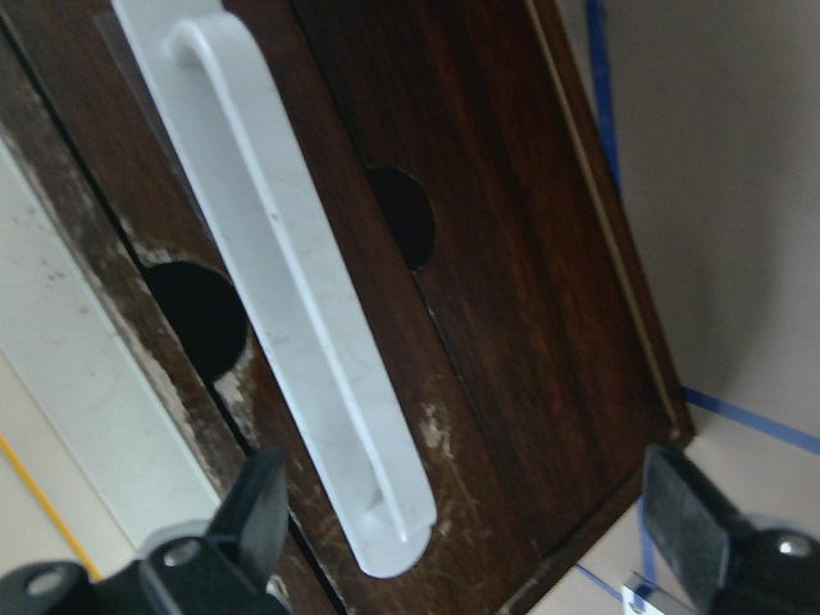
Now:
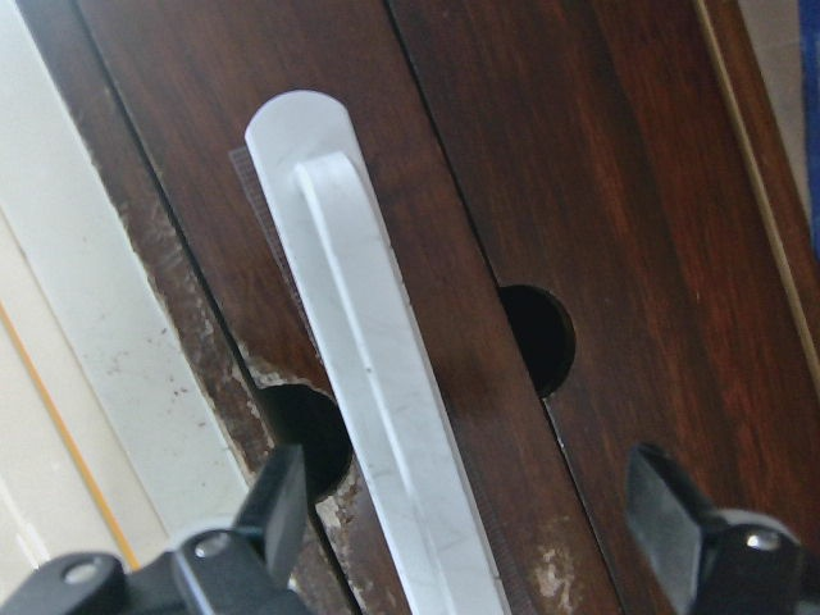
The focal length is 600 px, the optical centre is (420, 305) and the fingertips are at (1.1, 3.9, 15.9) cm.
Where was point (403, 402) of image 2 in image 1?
[309, 246]
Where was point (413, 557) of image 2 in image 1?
[317, 419]
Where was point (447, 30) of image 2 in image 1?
out of view
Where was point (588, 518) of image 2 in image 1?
[458, 375]
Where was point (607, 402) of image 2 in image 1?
[464, 273]
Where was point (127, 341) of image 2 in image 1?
out of view
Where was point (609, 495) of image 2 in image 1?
[472, 355]
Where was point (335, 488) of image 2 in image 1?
[233, 364]
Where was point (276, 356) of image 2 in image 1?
[161, 231]
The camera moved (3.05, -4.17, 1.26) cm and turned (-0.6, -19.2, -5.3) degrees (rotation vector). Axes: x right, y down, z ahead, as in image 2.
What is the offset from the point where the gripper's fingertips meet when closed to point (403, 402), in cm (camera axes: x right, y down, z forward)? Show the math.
Match in image 1: (309, 246)
Lens distortion: small
Without the rotation = (309, 246) rotated by (0.6, 19.2, 5.3) degrees = (518, 239)
Shift in y = 239 - 402 = -163 px
Pixels from centre = 239 - 305 = -66 px
Depth = (focal length · move down - pixels from centre · move ahead) / shift = (600 · (-4.17) - (-66) · 1.26) / (-163) = (-2502 - (-83.16)) / (-163) = -2418.84 / (-163) = 14.8 cm
Right of the camera = (x - centre x) · depth / focal length = (403 - 420) · 14.8 / 600 = -0.4 cm
Down from the camera = (y - centre y) · depth / focal length = (402 - 305) · 14.8 / 600 = 2.4 cm
Offset = (right, down, depth) - fingertips = (-0.4, 2.4, 14.8) - (1.1, 3.9, 15.9) = (-1.5, -1.5, -1.1) cm
Would the fingertips close on that exact spot? maybe
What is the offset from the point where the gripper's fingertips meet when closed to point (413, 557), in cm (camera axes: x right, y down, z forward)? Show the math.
Match in image 1: (317, 419)
Lens distortion: small
Without the rotation = (317, 419) rotated by (0.6, 19.2, 5.3) degrees = (510, 411)
Shift in y = 411 - 557 = -146 px
Pixels from centre = 411 - 305 = 106 px
Depth = (focal length · move down - pixels from centre · move ahead) / shift = (600 · (-4.17) - 106 · 1.26) / (-146) = (-2502 - 133.56) / (-146) = -2635.56 / (-146) = 18.1 cm
Right of the camera = (x - centre x) · depth / focal length = (413 - 420) · 18.1 / 600 = -0.2 cm
Down from the camera = (y - centre y) · depth / focal length = (557 - 305) · 18.1 / 600 = 7.6 cm
Offset = (right, down, depth) - fingertips = (-0.2, 7.6, 18.1) - (1.1, 3.9, 15.9) = (-1.3, 3.7, 2.2) cm
Would the fingertips close on that exact spot? no
